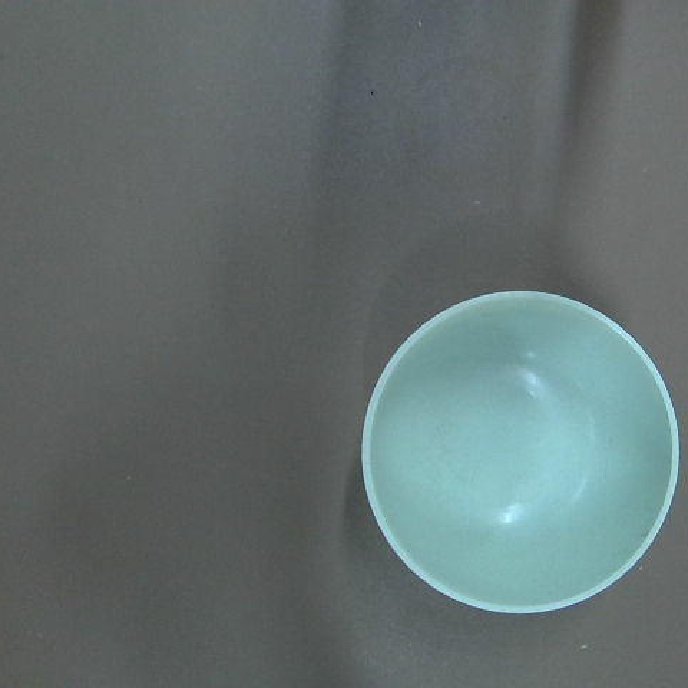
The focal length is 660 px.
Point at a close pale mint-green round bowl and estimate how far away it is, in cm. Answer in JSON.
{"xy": [522, 445], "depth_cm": 33.2}
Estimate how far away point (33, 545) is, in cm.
31.8
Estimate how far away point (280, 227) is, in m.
0.33
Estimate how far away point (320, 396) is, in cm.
33.0
